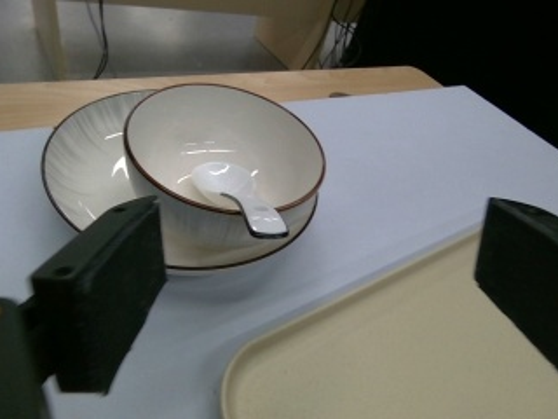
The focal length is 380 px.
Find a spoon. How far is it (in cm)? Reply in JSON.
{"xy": [222, 178], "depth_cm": 25.2}
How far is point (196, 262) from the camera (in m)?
0.207
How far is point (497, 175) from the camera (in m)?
0.438
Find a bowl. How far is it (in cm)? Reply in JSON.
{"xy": [199, 124], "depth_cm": 25.3}
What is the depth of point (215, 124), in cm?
25.7
